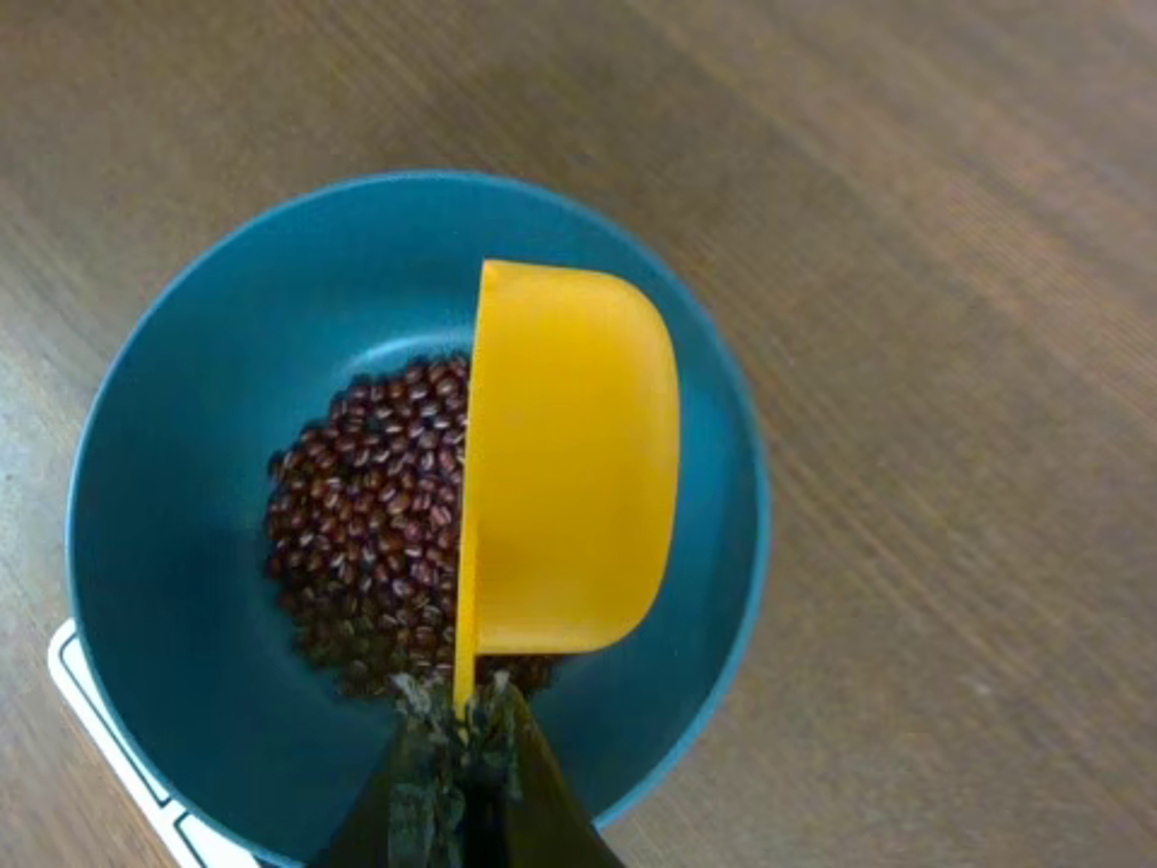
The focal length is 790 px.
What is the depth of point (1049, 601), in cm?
25.2
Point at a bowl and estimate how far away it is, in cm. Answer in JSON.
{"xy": [331, 292], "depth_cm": 23.5}
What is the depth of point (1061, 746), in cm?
24.3
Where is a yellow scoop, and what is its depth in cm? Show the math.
Position in the image: (572, 386)
Edge pixels: (559, 651), (585, 271)
Span in the image = sqrt((585 - 559)^2 + (651 - 271)^2) = 381 px
True span: about 5.5 cm
Depth = focal length * true span / span in the image = 790 * 5.5 / 381 = 11.4 cm
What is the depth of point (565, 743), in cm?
20.6
